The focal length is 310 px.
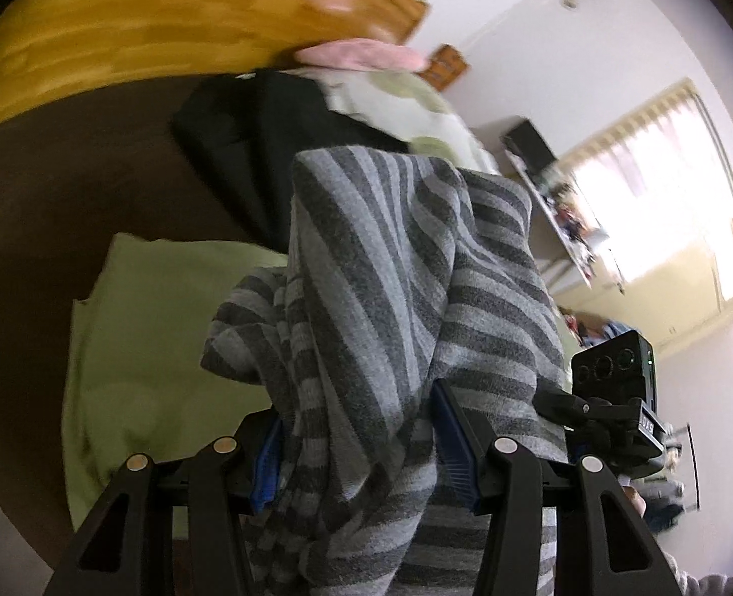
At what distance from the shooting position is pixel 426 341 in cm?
11.3

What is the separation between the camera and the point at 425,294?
0.120 m

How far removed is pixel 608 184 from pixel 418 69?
179.4 centimetres

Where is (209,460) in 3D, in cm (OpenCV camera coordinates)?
(-4.3, 4.4, 6.8)

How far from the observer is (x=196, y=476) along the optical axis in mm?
61

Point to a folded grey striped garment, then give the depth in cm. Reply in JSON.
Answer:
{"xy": [390, 299], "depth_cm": 10.0}

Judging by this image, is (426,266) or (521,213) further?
(521,213)

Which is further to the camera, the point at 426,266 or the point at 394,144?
the point at 394,144

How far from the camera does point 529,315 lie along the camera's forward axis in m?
0.136

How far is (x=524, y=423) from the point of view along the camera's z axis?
0.104m

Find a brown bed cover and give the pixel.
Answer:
(32, 218)

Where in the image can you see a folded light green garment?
(158, 329)

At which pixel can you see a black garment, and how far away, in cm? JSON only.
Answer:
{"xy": [259, 138], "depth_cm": 41.5}

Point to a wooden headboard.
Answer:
(158,42)

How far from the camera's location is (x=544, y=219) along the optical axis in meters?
1.853

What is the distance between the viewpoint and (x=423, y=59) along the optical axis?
2.122 ft

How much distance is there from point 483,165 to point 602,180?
5.445 feet

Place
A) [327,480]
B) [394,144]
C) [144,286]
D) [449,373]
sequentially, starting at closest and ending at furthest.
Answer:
1. [327,480]
2. [449,373]
3. [144,286]
4. [394,144]

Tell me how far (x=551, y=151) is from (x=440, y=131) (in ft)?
5.338

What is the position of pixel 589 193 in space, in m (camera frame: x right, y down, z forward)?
(1.555, -0.742, 1.662)

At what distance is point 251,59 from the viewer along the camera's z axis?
563 mm

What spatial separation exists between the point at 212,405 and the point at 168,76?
2.171 ft
